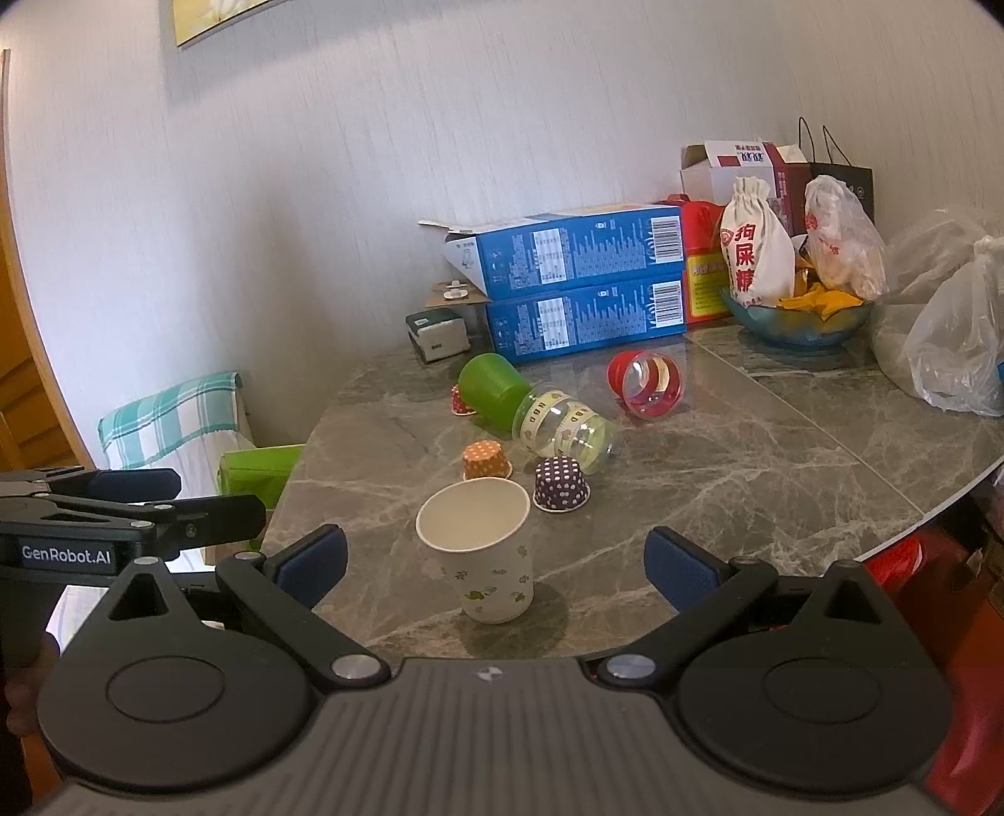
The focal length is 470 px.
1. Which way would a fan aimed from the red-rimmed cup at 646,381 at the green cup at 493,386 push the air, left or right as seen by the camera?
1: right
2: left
2
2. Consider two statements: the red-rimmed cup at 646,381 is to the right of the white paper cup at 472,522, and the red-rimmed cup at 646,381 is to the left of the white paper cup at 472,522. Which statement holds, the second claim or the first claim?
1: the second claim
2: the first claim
2
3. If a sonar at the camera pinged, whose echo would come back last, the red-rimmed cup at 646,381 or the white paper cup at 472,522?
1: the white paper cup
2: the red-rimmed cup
2
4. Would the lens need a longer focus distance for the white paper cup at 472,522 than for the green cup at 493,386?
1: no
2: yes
1
